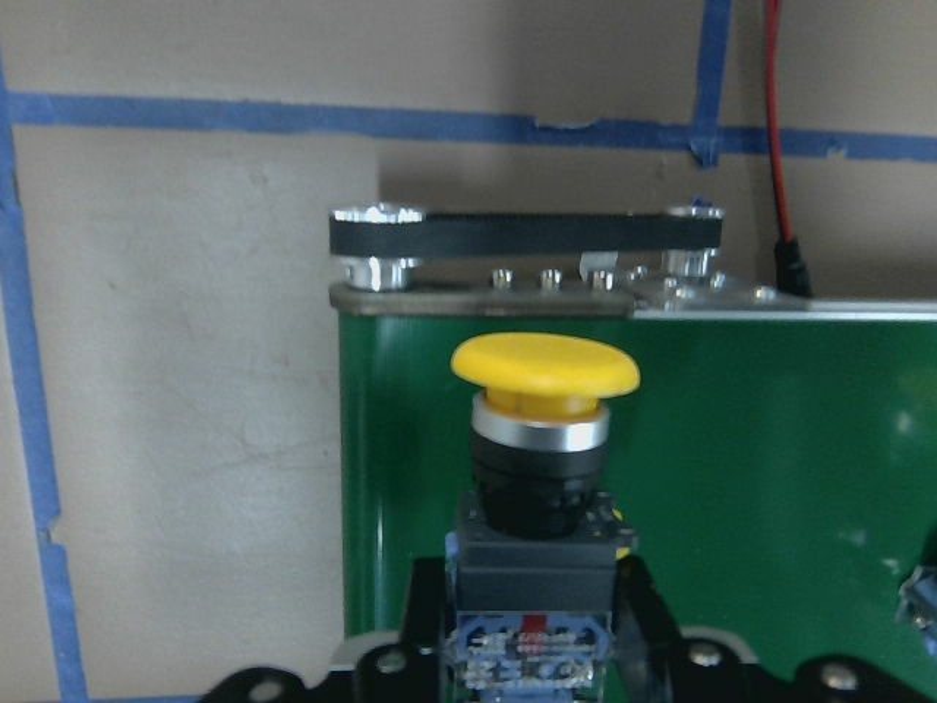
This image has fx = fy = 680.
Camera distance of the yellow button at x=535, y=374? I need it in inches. 5.5
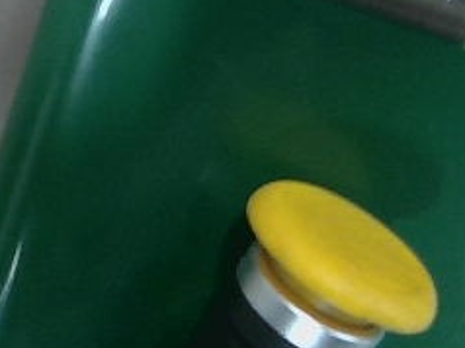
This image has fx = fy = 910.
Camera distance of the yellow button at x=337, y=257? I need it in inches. 6.7
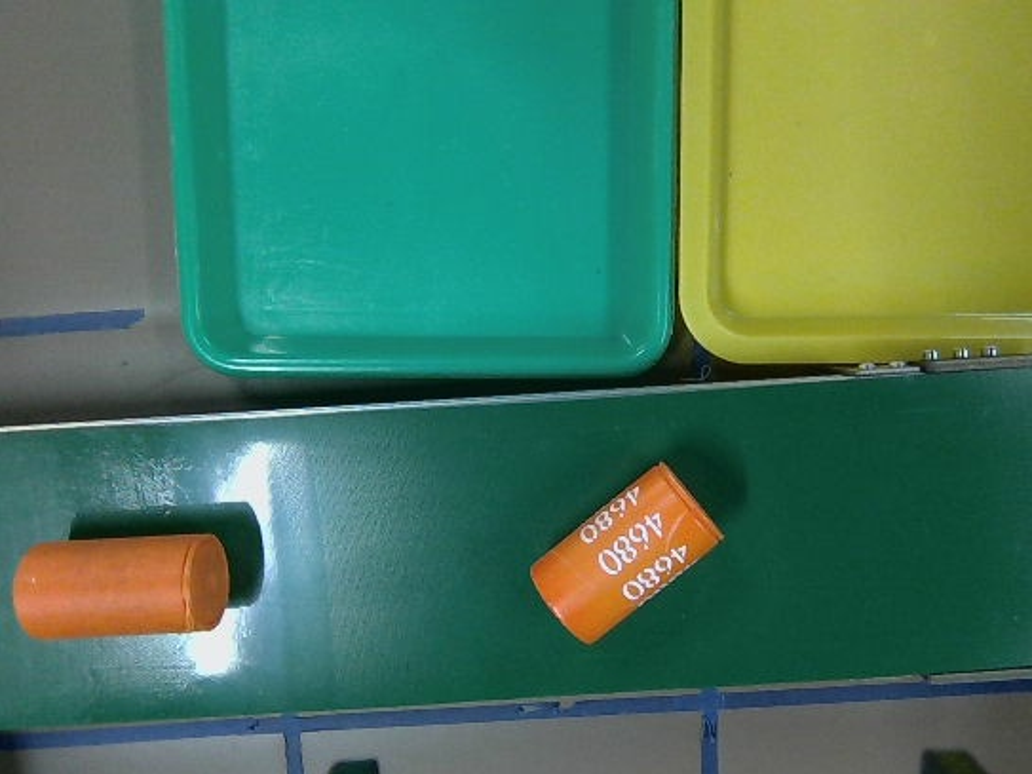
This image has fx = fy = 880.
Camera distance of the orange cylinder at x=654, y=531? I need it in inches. 15.7
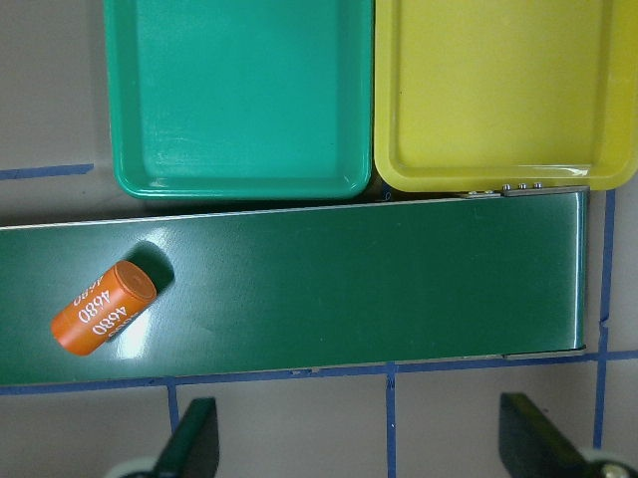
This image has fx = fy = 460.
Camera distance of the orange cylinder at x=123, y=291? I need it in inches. 15.8
